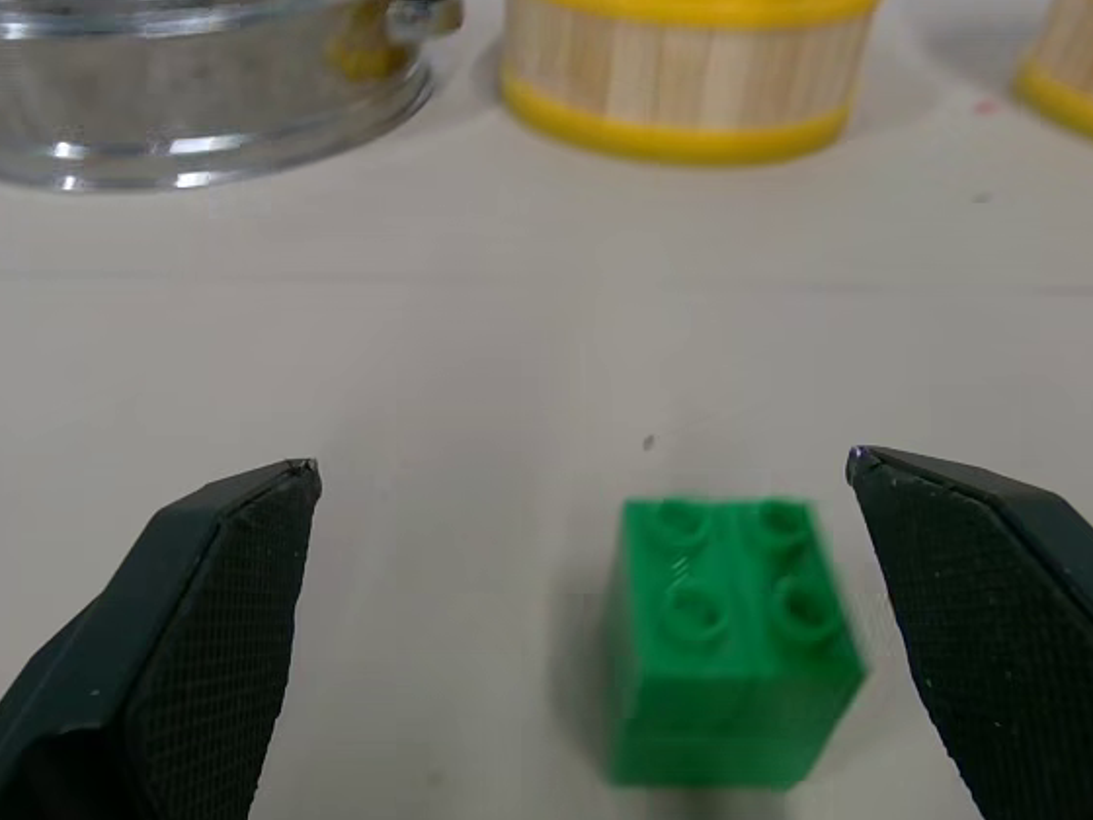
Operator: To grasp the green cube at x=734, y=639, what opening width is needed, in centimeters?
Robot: 3.1 centimetres
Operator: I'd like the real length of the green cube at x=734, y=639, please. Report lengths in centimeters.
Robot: 4.8 centimetres
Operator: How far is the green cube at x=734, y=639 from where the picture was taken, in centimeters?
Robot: 10.5 centimetres
